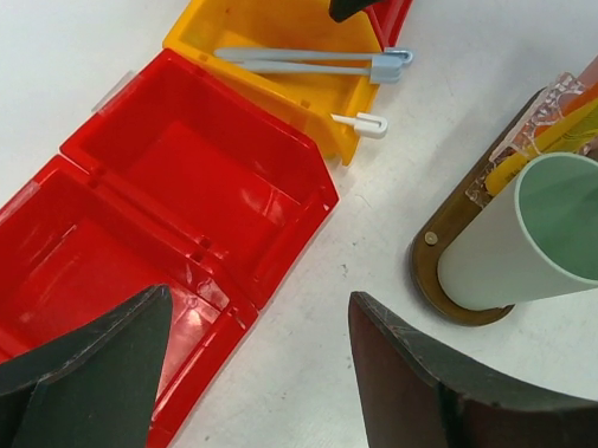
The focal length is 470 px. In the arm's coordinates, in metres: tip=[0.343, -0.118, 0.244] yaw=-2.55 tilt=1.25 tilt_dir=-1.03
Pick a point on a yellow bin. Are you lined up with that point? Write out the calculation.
Yellow bin: pixel (243, 5)
Going straight down, the gripper lands at: (226, 370)
Gap right in the picture ≈ -0.002 m
Gap up in the picture ≈ 0.333 m
Picture right, in the arm's axes = (cos(yaw), sin(yaw)) = (cos(-2.55), sin(-2.55)) = (-0.830, -0.558)
Picture up, in the arm's axes = (-sin(yaw), cos(yaw)) = (0.558, -0.830)
Move = gap right · picture right + gap up · picture up = -0.002 · (-0.830, -0.558) + 0.333 · (0.558, -0.830) = (0.187, -0.275) m
New position = tip + move = (0.343, -0.118) + (0.187, -0.275) = (0.530, -0.393) m
Length of the move = √(0.187² + (-0.275)²) = 0.333 m
Lined up (within 0.02 m)? 0.333 ≥ 0.02, so no
